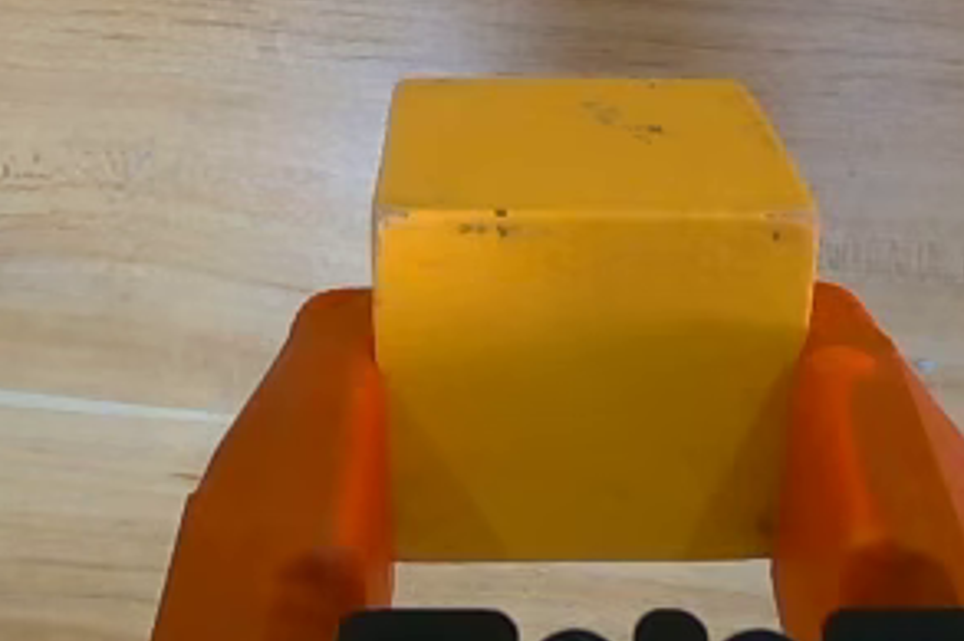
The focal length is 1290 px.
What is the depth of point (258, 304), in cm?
25.2
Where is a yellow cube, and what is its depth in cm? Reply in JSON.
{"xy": [593, 244], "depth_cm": 12.0}
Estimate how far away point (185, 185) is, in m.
0.246
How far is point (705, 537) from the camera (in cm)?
13.3
